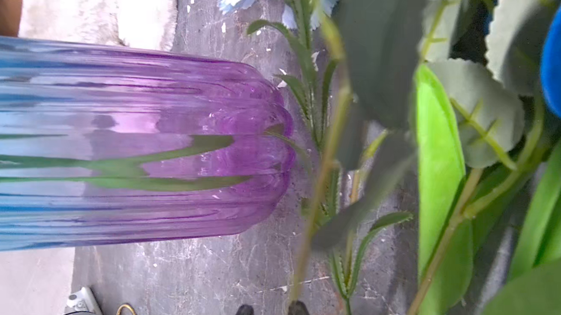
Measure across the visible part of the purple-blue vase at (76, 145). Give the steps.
Physical size ≈ 7.6 cm
Edge pixels: (76, 43), (76, 245)
Size in pixels = 245 − 43 = 202 px
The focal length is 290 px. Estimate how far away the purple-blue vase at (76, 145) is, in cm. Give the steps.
Depth = focal length × physical size ÷ size in pixels = 290 × 7.6 ÷ 202 = 10.9 cm
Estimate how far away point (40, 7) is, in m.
0.198
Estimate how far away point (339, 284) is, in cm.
15.8
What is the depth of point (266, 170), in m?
0.165
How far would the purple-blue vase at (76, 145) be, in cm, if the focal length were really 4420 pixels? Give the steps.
Depth = focal length × physical size ÷ size in pixels = 4420 × 7.6 ÷ 202 = 166.3 cm
